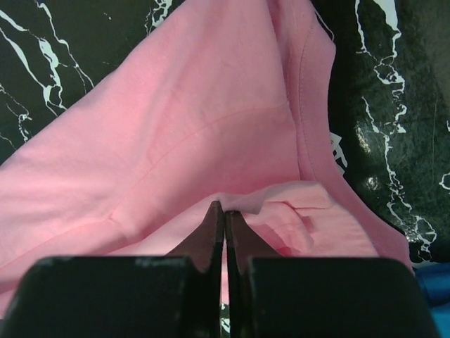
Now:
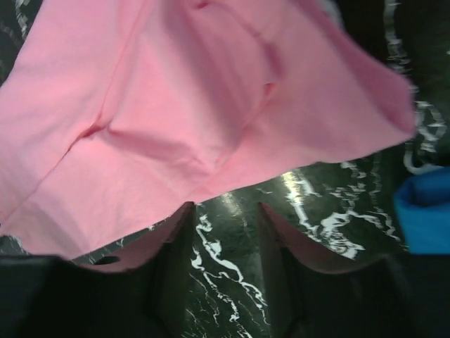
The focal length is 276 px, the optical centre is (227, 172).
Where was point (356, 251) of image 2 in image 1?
hidden
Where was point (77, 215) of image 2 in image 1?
hidden
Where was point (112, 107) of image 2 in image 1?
[124, 211]
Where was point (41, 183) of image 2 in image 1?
hidden
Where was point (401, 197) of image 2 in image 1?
hidden
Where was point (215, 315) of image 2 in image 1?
out of view
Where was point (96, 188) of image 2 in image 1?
hidden
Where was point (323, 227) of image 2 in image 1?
hidden
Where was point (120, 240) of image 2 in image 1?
hidden
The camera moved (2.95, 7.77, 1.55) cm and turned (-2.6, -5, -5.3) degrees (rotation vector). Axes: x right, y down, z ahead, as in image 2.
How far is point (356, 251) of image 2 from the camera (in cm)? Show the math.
Same point in image 1: hidden, so can't triangulate
Depth ~ 23.8 cm
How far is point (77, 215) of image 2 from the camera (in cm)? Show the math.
Same point in image 1: hidden, so can't triangulate
Depth ~ 39.2 cm
